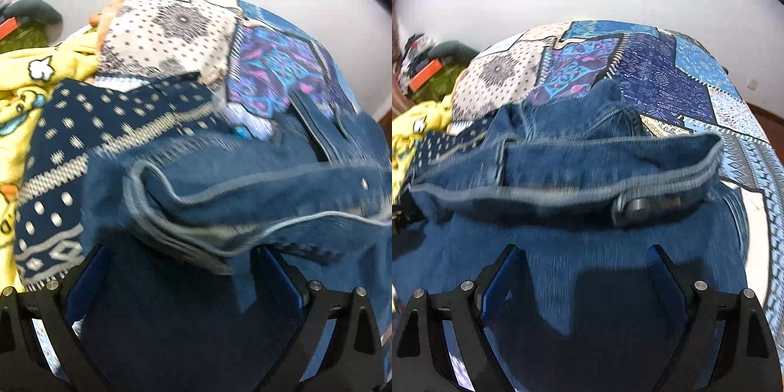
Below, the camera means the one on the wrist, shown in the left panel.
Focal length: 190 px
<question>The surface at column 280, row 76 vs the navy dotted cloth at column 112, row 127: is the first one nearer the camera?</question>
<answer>no</answer>
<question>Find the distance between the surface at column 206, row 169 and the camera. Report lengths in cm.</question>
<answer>13.1 centimeters, roughly.</answer>
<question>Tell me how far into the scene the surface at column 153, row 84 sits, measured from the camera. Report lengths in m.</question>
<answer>Estimated at 0.219 meters.</answer>
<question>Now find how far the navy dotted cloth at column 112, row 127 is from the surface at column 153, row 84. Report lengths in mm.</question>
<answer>About 114 millimeters.</answer>
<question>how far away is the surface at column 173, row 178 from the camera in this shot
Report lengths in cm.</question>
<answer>That's 12.3 centimeters.</answer>
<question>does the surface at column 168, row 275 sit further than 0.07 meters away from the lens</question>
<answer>yes</answer>
